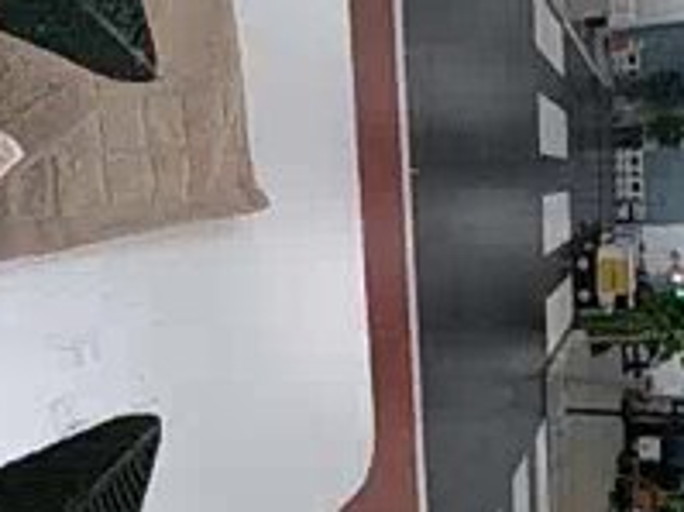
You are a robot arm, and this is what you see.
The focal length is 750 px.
The spot at <568, 283> is how far from the camera in metres? Answer: ~7.92 meters
Check if the spot at <393, 173> is closer to camera than the towel at <170, 159>. Reply YES or NO. Answer: NO
Which is nearer to the camera, would you say: the spot at <513, 139> or the spot at <386, 121>? Answer: The spot at <386, 121>
Which is closest to the camera between the spot at <620, 369> and the spot at <383, 410>? Answer: The spot at <383, 410>
Give me the range from the camera to the spot at <651, 176>. Use metres. Answer: ~11.77 meters
need distance the spot at <568, 283> to the spot at <651, 176>
Use metres. Answer: ~4.93 meters
How far do you reckon the spot at <393, 173> is from the towel at <170, 159> in metres? Answer: ~2.68 meters
